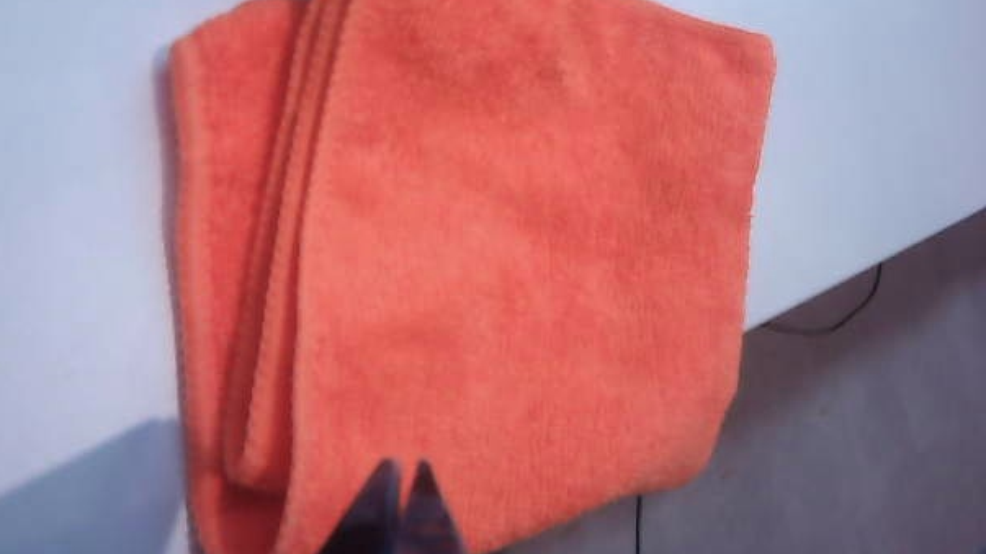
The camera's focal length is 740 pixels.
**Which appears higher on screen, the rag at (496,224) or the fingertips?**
the rag at (496,224)

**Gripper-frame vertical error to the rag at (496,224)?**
2.1 cm down

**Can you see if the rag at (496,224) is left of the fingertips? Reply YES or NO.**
NO

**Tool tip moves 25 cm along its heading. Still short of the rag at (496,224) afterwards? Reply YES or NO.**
NO

